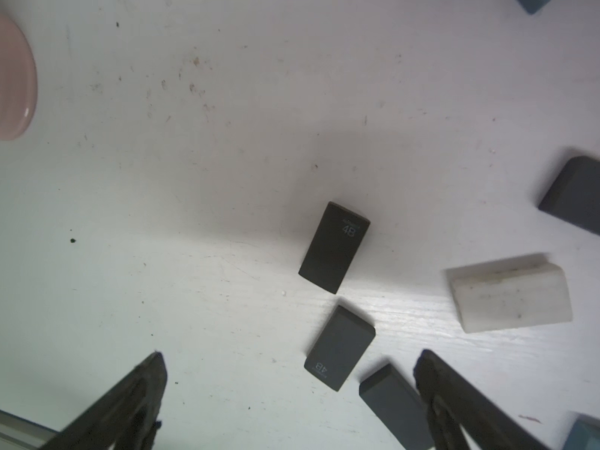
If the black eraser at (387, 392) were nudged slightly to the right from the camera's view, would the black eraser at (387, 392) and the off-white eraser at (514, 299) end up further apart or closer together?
closer together
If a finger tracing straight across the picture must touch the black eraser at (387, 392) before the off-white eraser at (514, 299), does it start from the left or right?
left
